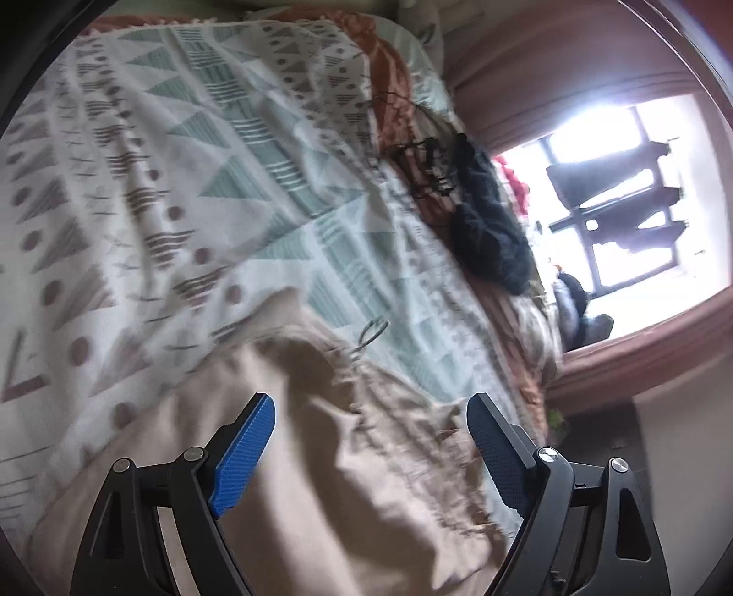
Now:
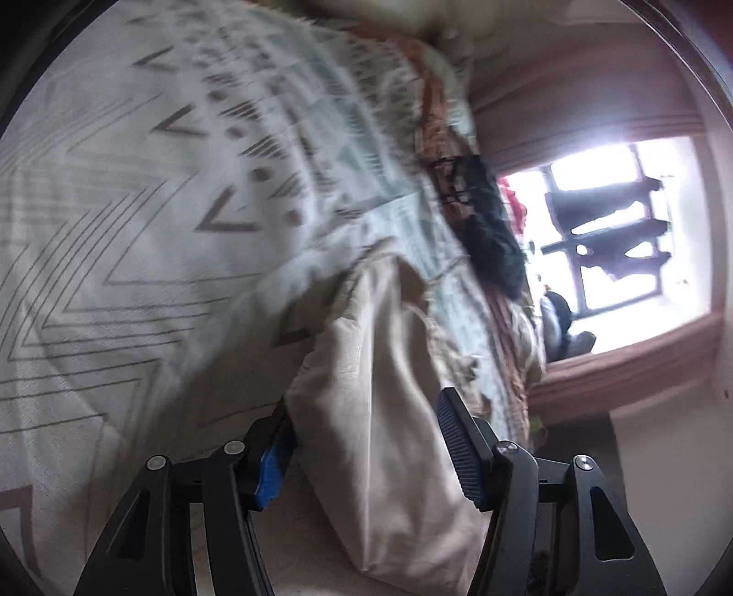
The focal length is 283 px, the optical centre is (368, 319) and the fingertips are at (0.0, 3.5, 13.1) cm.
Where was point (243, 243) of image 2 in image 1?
[35, 407]
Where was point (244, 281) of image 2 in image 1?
[43, 456]
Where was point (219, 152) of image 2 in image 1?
[12, 284]
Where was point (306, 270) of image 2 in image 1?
[109, 414]
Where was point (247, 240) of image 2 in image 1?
[37, 401]
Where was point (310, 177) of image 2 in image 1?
[137, 248]
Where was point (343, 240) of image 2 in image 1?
[173, 339]
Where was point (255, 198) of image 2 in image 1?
[43, 335]
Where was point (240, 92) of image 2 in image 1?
[48, 172]
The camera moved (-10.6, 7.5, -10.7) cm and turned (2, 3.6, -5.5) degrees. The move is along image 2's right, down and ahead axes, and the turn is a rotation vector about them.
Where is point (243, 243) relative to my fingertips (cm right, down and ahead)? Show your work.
In image 1: (35, 407)
Lens distortion: too large to triangulate
Estimated depth ≈ 15.0 cm
Right of the camera ≈ -7.4 cm
Down from the camera ≈ -4.5 cm
From the fingertips = (right, down, depth) − fingertips = (-7.4, -4.5, 15.0) − (0.0, 3.5, 13.1) = (-7.4, -8.0, 1.9) cm
Would the fingertips close on that exact spot? no
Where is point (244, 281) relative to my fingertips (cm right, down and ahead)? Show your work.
In image 1: (43, 456)
Lens distortion: too large to triangulate
Estimated depth ≈ 14.4 cm
Right of the camera ≈ -6.8 cm
Down from the camera ≈ -2.1 cm
From the fingertips = (right, down, depth) − fingertips = (-6.8, -2.1, 14.4) − (0.0, 3.5, 13.1) = (-6.8, -5.6, 1.3) cm
Would the fingertips close on that exact spot? no
